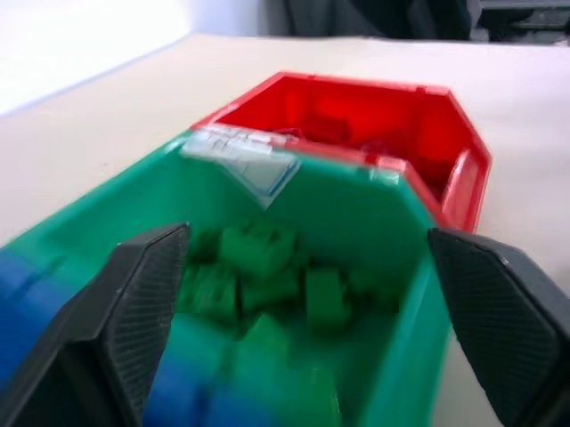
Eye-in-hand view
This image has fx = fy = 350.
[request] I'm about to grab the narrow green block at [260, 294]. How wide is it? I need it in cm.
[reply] 1.4
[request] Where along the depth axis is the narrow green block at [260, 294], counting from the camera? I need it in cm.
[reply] 19.1
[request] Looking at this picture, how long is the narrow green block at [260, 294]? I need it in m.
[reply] 0.032
